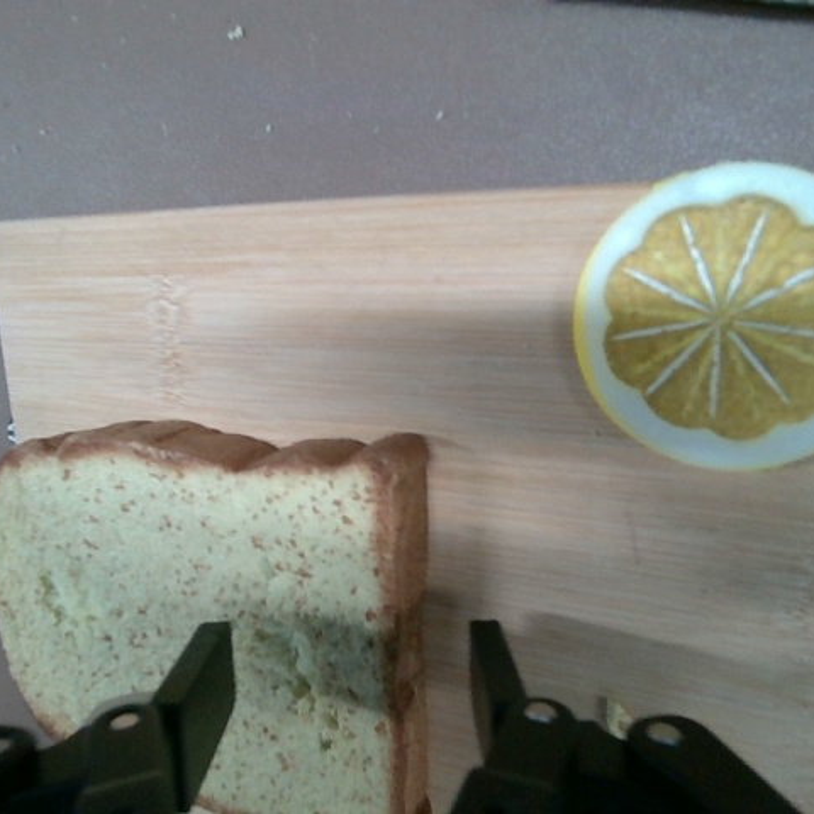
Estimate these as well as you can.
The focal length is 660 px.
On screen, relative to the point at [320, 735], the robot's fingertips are higher.
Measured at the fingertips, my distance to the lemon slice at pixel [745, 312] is 11.7 cm.
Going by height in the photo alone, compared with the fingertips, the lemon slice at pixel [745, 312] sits higher.
